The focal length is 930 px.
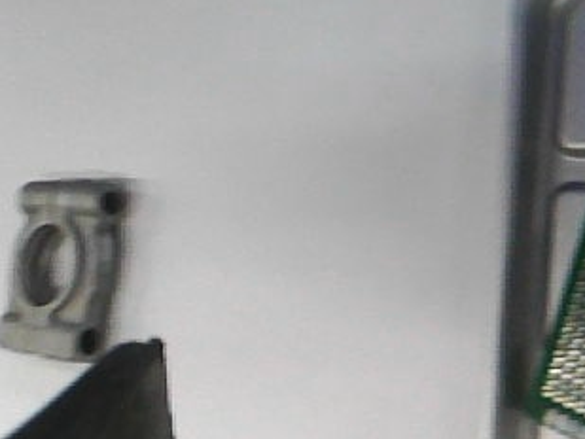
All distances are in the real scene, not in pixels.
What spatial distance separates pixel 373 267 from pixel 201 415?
0.065 meters

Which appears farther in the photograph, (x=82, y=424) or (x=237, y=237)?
(x=237, y=237)

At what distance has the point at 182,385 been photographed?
0.867 ft

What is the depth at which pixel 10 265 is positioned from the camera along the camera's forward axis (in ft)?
1.055

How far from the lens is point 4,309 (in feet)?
1.048

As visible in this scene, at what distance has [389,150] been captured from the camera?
0.758 ft

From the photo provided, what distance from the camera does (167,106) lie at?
0.286m

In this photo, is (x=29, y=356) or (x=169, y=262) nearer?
(x=169, y=262)

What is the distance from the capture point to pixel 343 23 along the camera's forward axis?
24.7cm

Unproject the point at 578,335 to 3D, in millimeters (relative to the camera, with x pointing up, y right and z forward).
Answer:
(-24, 59, 189)

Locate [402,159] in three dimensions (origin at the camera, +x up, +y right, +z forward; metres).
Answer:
(0.015, 0.027, 0.228)

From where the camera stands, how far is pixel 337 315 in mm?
234

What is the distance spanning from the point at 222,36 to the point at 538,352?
136mm

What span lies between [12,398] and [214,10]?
0.136 meters

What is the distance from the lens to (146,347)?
0.113 metres

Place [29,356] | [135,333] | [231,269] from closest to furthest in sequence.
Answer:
[231,269]
[135,333]
[29,356]

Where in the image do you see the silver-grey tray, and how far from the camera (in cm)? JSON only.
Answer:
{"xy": [532, 91], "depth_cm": 20.0}

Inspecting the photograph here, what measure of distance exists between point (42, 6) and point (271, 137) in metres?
0.124
